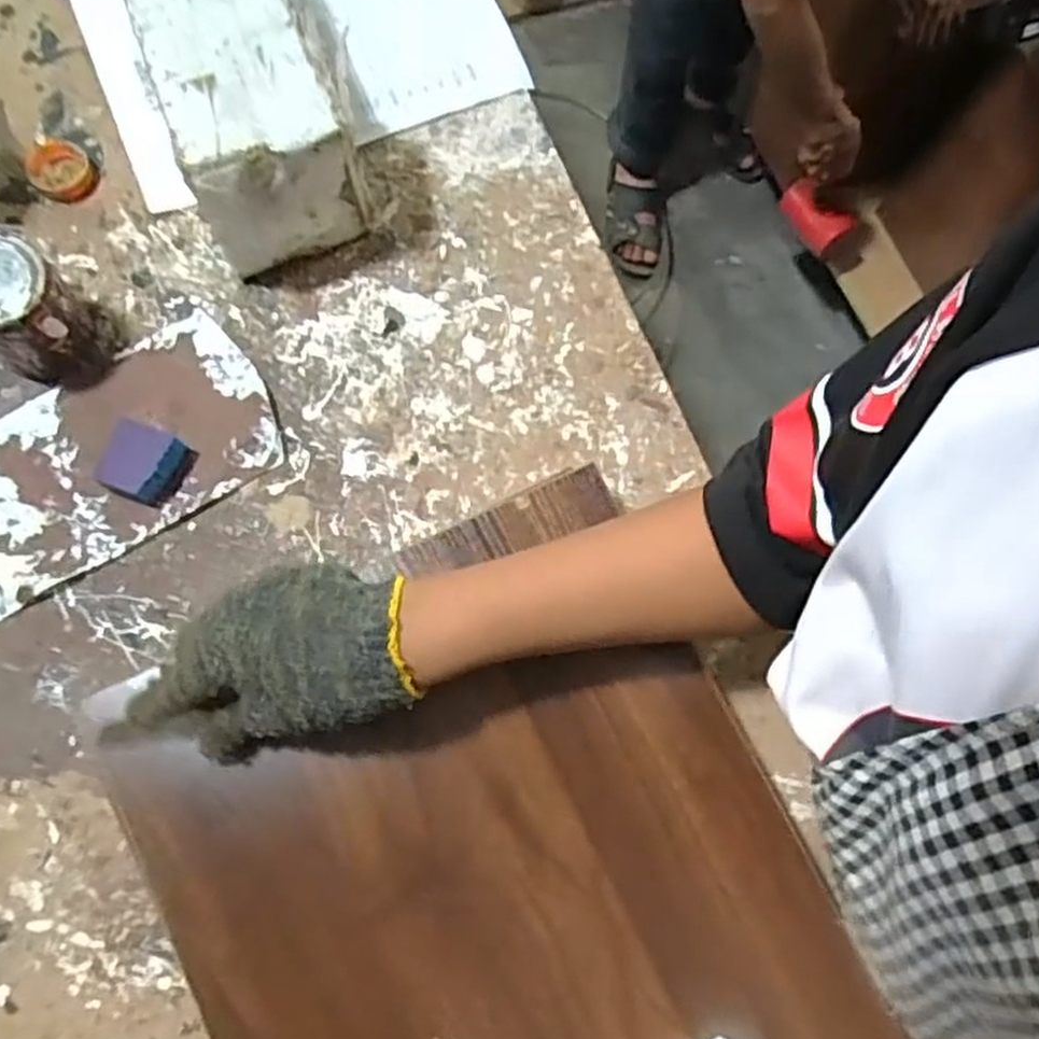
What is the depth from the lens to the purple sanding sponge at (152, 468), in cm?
51.9
